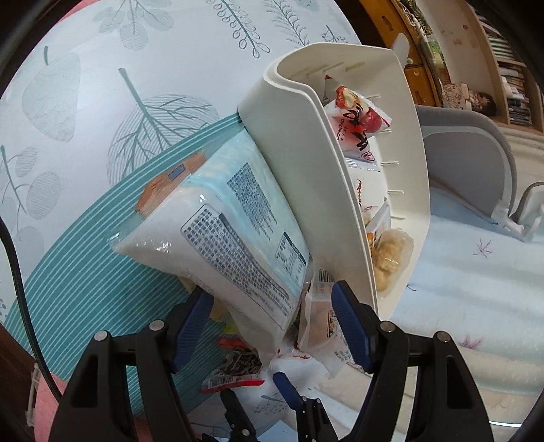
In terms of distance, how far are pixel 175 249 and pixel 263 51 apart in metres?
0.21

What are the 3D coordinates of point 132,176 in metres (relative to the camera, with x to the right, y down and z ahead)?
(-0.096, -0.038, 0.120)

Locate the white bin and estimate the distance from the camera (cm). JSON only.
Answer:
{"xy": [299, 170], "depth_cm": 15.6}

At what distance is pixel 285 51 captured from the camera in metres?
0.17

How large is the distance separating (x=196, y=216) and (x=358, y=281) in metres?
0.17

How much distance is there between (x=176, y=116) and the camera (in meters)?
0.13

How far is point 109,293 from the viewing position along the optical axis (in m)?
0.12

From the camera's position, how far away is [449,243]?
1.322 ft

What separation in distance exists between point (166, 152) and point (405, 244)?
10.37 inches

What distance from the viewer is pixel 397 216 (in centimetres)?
36.5

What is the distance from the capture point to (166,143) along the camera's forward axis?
13.0cm

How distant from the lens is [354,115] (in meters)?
0.17

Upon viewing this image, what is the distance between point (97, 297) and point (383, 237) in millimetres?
295

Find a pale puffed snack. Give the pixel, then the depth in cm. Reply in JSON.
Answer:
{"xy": [387, 258], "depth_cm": 21.5}

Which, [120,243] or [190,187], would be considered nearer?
[120,243]

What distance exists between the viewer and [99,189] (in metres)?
0.10

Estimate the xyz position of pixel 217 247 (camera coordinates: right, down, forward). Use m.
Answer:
(-0.030, 0.009, 0.114)

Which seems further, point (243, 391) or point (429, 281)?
point (429, 281)

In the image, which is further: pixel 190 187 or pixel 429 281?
pixel 429 281
